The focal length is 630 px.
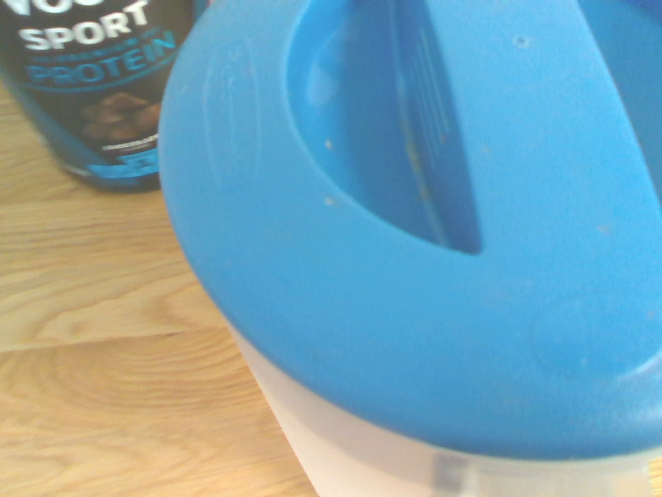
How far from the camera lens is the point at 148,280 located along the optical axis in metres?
0.374

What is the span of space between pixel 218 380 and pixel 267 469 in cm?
5.5

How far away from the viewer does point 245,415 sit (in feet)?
1.100

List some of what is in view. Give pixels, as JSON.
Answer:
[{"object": "blue lid", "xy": [414, 238]}]

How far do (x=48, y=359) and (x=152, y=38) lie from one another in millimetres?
183

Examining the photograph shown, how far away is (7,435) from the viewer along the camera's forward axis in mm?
330

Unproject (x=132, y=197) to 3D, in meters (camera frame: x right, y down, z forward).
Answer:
(-0.128, -0.029, 0.403)

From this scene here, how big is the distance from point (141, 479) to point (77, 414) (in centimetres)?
5.1

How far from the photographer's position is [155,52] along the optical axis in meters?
0.314

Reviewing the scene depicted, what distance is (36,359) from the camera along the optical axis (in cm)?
35.0

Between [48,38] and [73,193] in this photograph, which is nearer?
[48,38]

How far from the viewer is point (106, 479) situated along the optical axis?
31.9cm

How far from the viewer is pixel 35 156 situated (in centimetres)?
42.0

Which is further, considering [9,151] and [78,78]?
[9,151]

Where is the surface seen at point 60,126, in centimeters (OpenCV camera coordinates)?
(-14.6, -6.2, 33.9)

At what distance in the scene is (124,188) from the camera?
15.45 inches

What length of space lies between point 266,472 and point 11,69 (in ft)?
0.769
